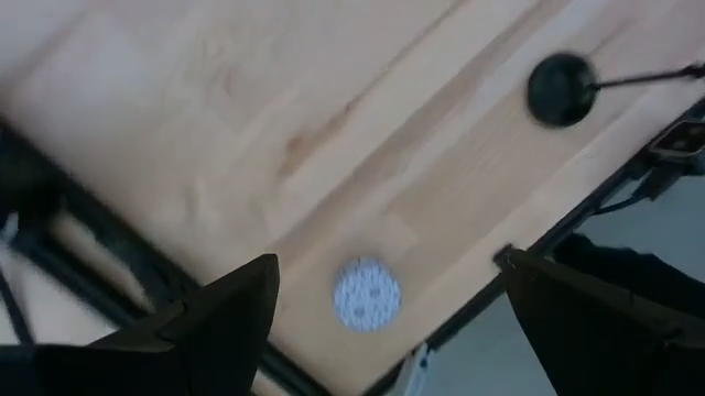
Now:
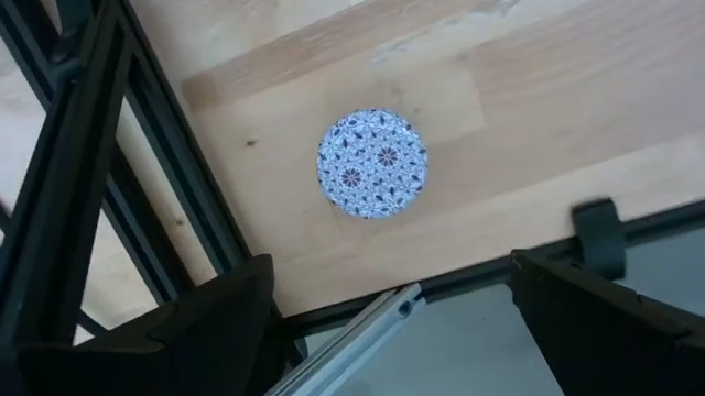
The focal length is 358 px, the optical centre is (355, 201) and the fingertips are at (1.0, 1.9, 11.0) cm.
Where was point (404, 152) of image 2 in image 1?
[383, 286]
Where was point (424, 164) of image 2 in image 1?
[397, 286]
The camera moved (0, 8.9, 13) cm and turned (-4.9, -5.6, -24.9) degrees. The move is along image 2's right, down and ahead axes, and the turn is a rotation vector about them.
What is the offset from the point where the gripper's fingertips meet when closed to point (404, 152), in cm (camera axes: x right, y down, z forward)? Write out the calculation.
Same point in image 1: (383, 286)
Lens distortion: small
Without the rotation = (383, 286) rotated by (4.9, 5.6, 24.9) degrees = (385, 267)
Shift in y = 267 - 152 = 115 px
Pixels from centre = 267 - 201 = 66 px
Depth = (focal length × move down - pixels from centre × move ahead) / shift = (358 × 8.9 - 66 × 13) / 115 = (3186.2 - 858) / 115 = 2328.2 / 115 = 20.2 cm
Right of the camera = (x - centre x) × depth / focal length = (404 - 355) × 20.2 / 358 = 2.8 cm
Down from the camera = (y - centre y) × depth / focal length = (152 - 201) × 20.2 / 358 = -2.8 cm
Offset = (right, down, depth) - fingertips = (2.8, -2.8, 20.2) - (1.0, 1.9, 11.0) = (1.8, -4.7, 9.2) cm
Would closing now pinch that exact spot? no
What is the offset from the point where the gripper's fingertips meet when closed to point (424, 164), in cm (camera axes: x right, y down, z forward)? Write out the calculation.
Same point in image 1: (397, 286)
Lens distortion: small
Without the rotation = (397, 286) rotated by (4.9, 5.6, 24.9) degrees = (398, 273)
Shift in y = 273 - 164 = 109 px
Pixels from centre = 273 - 201 = 72 px
Depth = (focal length × move down - pixels from centre × move ahead) / shift = (358 × 8.9 - 72 × 13) / 109 = (3186.2 - 936) / 109 = 2250.2 / 109 = 20.6 cm
Right of the camera = (x - centre x) × depth / focal length = (424 - 355) × 20.6 / 358 = 4.0 cm
Down from the camera = (y - centre y) × depth / focal length = (164 - 201) × 20.6 / 358 = -2.1 cm
Offset = (right, down, depth) - fingertips = (4.0, -2.1, 20.6) - (1.0, 1.9, 11.0) = (3.0, -4.0, 9.6) cm
Would closing now pinch that exact spot? no
